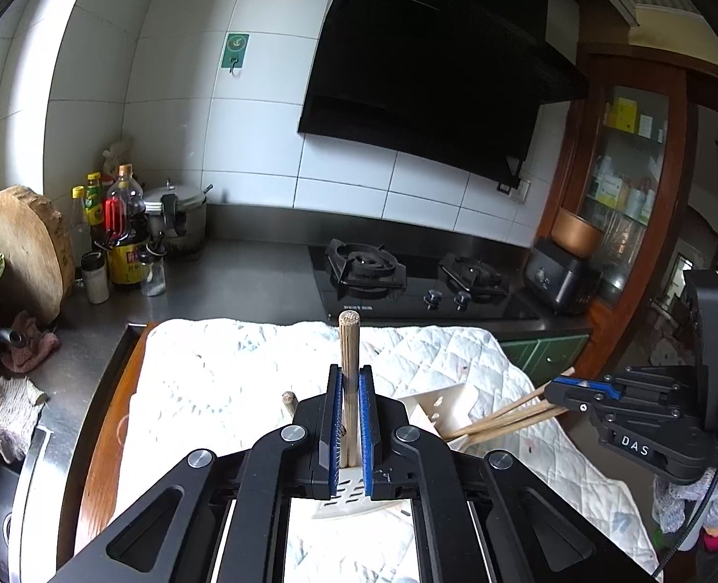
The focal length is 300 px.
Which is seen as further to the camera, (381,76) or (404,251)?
(404,251)

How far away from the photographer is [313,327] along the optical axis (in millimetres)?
573

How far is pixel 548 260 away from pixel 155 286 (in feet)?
4.20

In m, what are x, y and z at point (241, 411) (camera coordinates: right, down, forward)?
(-0.162, 0.166, 0.370)

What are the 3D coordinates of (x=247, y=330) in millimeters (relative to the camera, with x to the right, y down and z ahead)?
(-205, 72, 523)

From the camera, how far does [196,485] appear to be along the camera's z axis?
54mm

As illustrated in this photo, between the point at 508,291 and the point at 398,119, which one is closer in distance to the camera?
the point at 398,119

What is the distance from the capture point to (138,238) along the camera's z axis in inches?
21.35

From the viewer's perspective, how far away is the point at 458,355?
597 mm

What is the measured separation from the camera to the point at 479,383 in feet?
1.74

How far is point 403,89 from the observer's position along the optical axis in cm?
79.2

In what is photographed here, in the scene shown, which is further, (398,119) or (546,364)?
(546,364)

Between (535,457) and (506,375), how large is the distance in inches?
8.27

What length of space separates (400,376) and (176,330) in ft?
1.35

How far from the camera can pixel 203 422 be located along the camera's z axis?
0.34 meters

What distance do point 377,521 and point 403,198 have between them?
1.02 metres

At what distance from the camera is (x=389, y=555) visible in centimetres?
23.2
